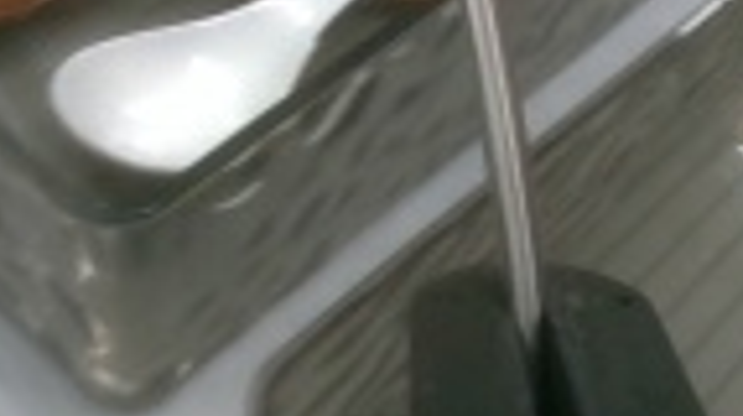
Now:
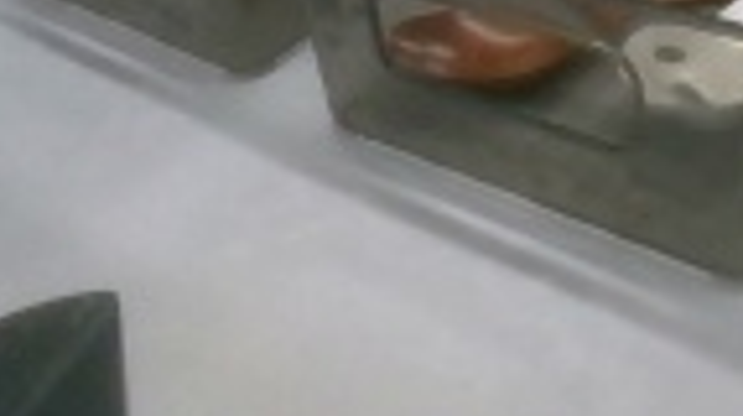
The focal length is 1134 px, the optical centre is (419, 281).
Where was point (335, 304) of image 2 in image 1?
out of view
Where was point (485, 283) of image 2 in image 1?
out of view
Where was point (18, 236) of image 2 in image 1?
out of view
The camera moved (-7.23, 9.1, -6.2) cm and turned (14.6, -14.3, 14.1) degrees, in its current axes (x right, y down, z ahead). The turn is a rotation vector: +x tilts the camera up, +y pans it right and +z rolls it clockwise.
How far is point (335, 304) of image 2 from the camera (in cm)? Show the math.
In image 1: out of view, so can't triangulate
Depth by eye ≈ 30.5 cm
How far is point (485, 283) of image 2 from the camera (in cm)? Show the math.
In image 1: out of view, so can't triangulate
Depth by eye ≈ 30.1 cm
